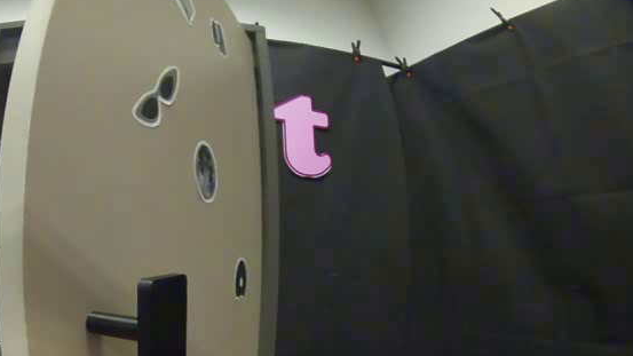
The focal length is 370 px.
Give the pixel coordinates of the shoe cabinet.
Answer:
(121, 171)

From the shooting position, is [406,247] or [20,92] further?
[406,247]

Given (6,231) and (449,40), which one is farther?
(449,40)

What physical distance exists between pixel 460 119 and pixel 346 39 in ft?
2.923

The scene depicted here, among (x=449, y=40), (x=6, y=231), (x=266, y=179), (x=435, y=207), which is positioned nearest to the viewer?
(x=6, y=231)

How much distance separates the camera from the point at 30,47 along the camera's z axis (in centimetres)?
10.2

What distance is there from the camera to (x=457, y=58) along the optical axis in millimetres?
1118

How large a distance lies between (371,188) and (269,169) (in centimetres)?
76.7

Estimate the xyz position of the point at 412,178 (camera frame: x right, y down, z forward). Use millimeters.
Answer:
(327, -13, 1246)

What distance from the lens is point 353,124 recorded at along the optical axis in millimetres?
1208

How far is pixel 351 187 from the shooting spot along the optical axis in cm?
114.1

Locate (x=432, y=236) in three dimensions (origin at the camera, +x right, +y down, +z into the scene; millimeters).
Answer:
(375, 186, 1147)

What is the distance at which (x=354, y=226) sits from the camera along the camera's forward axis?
1112 mm

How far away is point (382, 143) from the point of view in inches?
48.65

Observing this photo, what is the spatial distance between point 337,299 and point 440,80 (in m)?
0.865

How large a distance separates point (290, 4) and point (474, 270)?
1.521m

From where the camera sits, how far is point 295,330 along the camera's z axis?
974mm

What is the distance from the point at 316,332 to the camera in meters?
0.994
